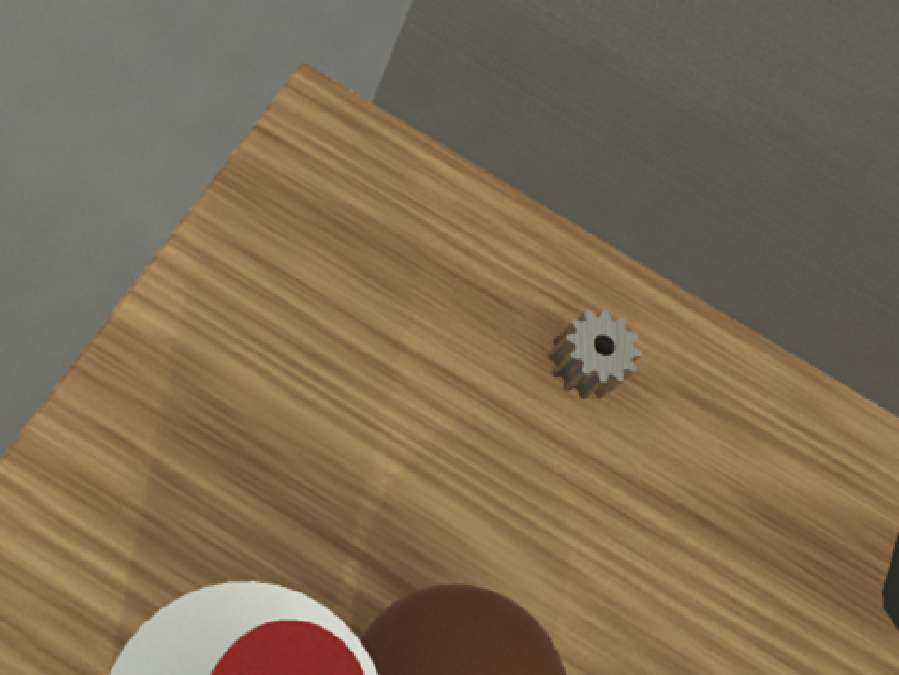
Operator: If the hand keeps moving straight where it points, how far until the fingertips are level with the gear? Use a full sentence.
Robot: Along the gripper's pointing direction, the gear lies ahead of the fingertips by 31.7 cm.
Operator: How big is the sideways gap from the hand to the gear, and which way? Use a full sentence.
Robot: Measured sideways from the fingers, the position of the gear is 9.5 cm to the right.
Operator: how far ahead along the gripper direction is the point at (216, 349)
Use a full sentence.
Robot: The along-axis distance from the fingertips to the point at (216, 349) works out to 30.7 cm.
